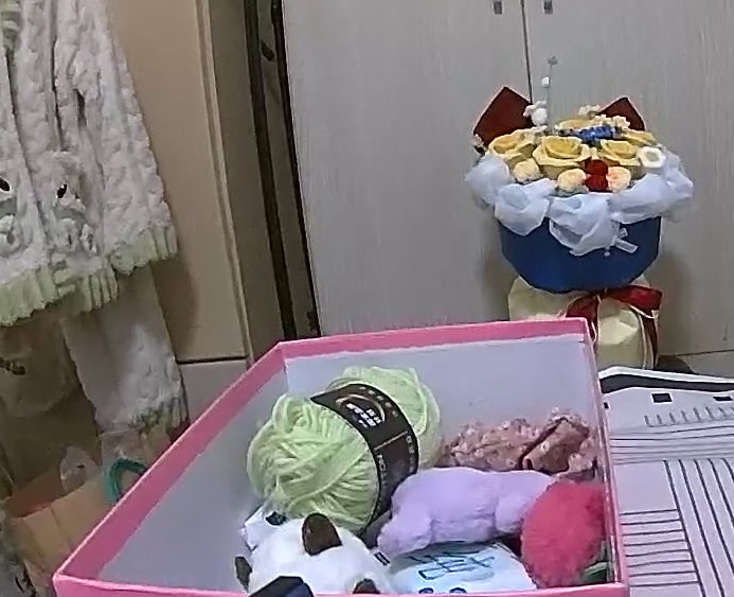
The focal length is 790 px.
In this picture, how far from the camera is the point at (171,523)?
13.9in from the camera.

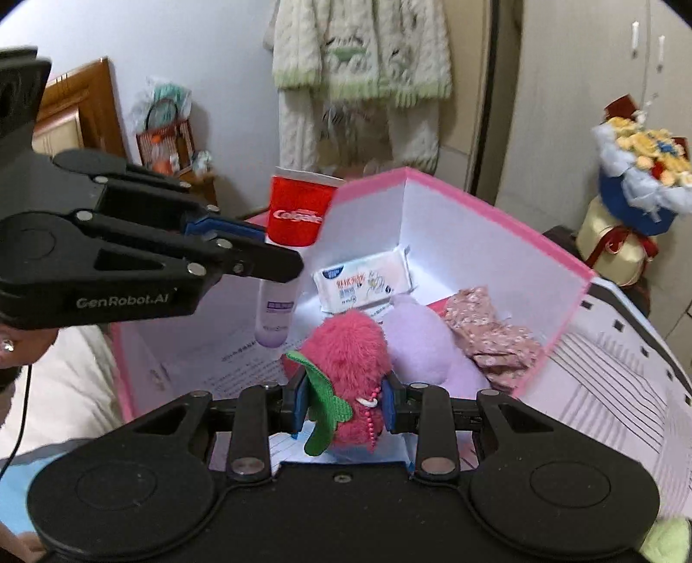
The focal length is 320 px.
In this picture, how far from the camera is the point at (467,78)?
32.3in from the camera.

